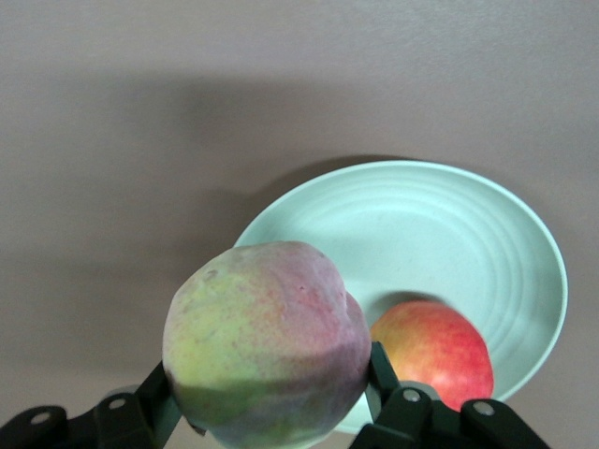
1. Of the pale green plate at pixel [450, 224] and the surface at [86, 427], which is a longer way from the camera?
pale green plate at pixel [450, 224]
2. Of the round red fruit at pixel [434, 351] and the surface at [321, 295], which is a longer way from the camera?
round red fruit at pixel [434, 351]
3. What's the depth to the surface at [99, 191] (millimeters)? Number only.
236
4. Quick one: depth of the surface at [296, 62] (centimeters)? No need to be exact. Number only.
19
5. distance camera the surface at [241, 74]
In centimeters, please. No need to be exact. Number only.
20
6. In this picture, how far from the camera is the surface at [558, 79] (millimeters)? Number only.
189
